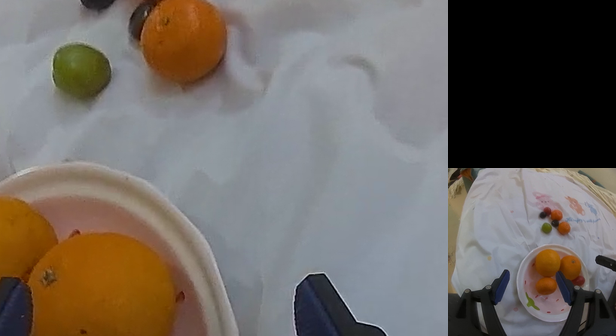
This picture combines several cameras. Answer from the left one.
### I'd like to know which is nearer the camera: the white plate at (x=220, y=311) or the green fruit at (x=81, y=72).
the white plate

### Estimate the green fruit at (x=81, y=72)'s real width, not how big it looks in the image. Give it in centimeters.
3.5 cm

